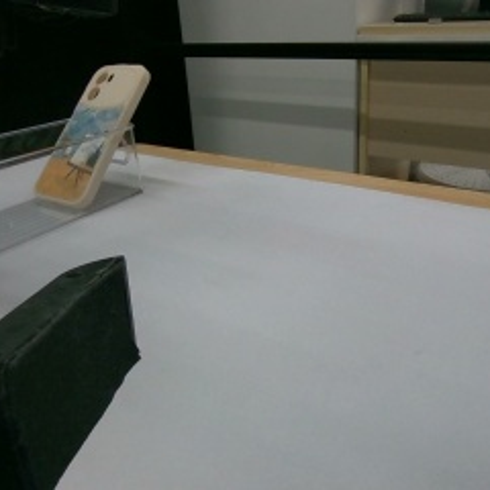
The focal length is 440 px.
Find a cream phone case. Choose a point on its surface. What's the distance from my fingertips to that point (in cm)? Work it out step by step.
Where the fingertips would meet: pixel (334, 278), depth ~ 11.2 cm
Cream phone case: pixel (70, 178), depth ~ 44.1 cm
Ahead = object depth - fingertip depth = 44.1 - 11.2 = 32.9 cm
Right of the fingertips ~ -23.7 cm
Down from the fingertips ~ -7.6 cm
Distance = sqrt(ahead**2 + right**2 + down**2) = sqrt(32.9**2 + (-23.7)**2 + (-7.6)**2) = 41.3 cm
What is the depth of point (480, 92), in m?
1.326
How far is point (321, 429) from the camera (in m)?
0.203
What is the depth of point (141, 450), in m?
0.197
